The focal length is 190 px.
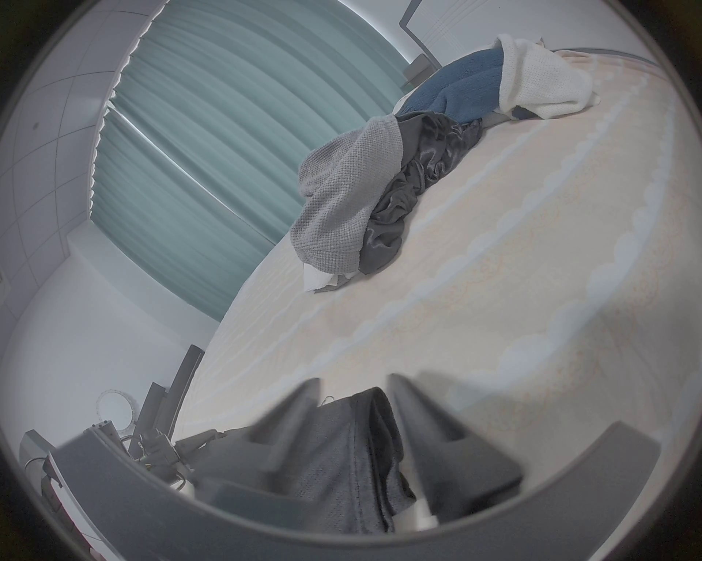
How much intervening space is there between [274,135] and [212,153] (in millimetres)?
530

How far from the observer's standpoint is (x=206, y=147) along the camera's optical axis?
1.04 meters

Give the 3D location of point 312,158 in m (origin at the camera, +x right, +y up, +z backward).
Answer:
(-0.051, 0.165, -0.227)

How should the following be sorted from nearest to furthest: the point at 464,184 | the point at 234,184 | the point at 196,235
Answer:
1. the point at 464,184
2. the point at 234,184
3. the point at 196,235

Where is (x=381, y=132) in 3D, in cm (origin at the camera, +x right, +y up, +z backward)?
(3.5, 16.5, -17.8)

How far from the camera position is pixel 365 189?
179mm

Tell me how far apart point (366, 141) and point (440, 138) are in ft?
0.36

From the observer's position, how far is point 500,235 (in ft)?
0.35

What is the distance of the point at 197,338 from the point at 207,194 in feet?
5.87

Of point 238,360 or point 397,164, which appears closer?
point 397,164

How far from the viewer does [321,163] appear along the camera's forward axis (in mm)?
218

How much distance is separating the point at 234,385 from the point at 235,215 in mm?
1555

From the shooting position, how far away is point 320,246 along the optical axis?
170 mm

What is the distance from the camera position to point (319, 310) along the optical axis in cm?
23.0

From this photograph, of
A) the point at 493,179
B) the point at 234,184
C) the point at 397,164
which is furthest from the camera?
the point at 234,184

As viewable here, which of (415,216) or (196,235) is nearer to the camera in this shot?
(415,216)

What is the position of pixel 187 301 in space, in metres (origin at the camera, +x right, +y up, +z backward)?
(-2.193, -0.282, -2.057)

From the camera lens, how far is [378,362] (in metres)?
0.12

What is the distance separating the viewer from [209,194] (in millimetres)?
1280

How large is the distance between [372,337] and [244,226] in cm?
172.5

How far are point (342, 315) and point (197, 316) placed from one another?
284.1cm

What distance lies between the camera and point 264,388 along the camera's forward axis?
214 mm
